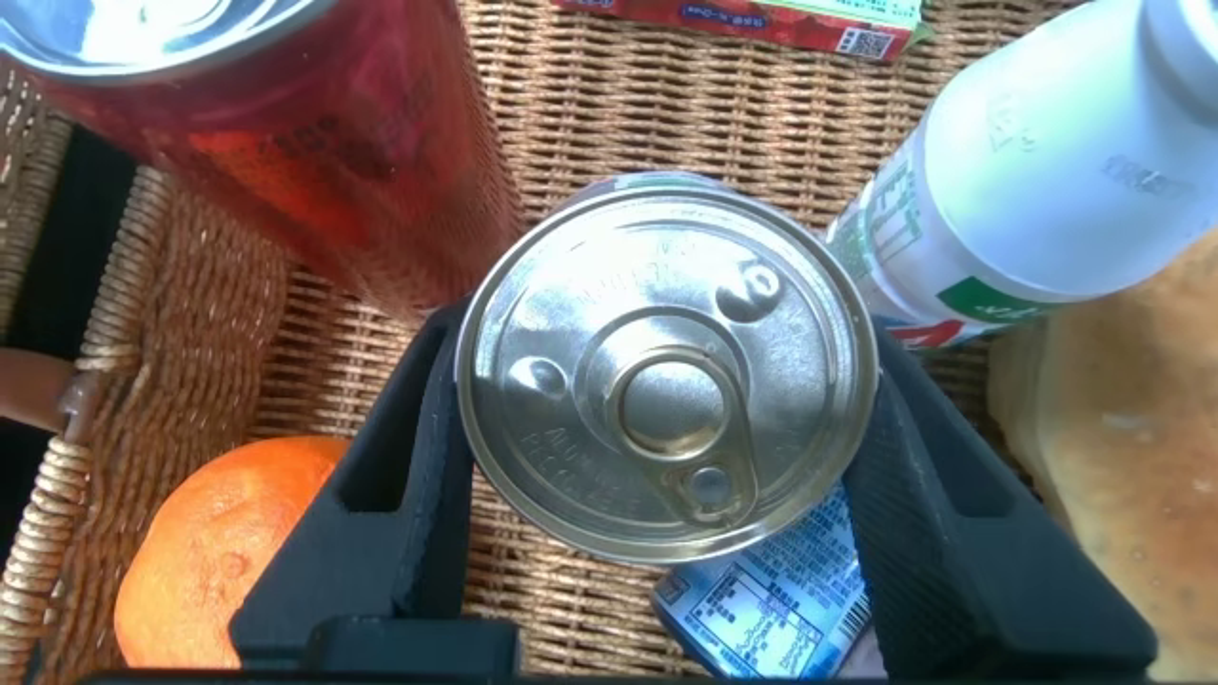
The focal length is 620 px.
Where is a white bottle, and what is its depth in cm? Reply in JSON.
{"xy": [1041, 196], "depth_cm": 10.1}
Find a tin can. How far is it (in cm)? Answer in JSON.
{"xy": [297, 101], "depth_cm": 7.6}
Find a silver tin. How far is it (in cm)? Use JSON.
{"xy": [99, 40], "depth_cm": 6.6}
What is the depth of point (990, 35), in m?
0.225
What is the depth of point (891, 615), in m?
0.089
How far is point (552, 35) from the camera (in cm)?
22.8
